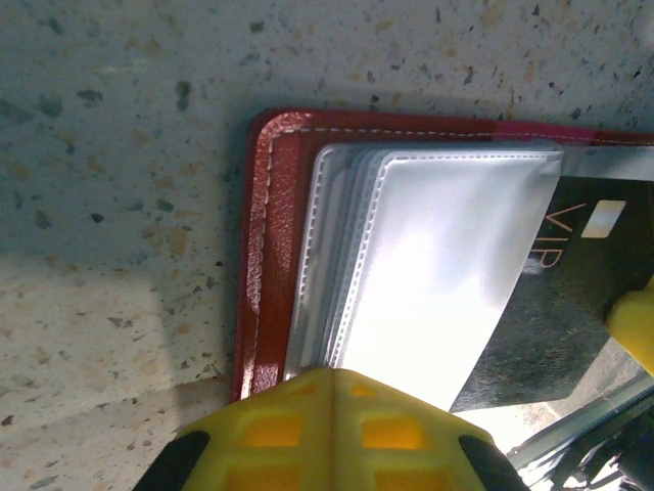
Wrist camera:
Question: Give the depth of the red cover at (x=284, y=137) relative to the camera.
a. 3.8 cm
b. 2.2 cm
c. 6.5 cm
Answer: c

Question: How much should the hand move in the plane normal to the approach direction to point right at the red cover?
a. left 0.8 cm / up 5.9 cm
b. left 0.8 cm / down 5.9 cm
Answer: a

